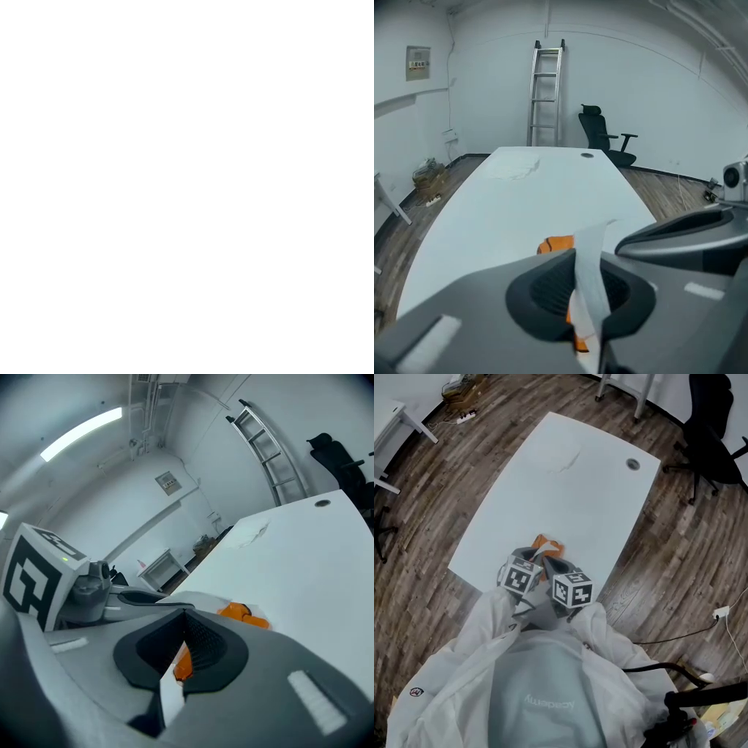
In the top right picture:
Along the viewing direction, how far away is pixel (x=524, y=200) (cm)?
I'd say 31.1 cm.
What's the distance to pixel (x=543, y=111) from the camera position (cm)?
Approximately 157.8 cm.
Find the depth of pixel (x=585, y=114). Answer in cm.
It's about 135.3 cm away.
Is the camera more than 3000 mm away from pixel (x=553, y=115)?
nope
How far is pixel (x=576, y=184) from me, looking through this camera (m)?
Close to 0.373 m.
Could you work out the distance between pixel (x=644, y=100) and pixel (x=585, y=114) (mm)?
approx 951 mm
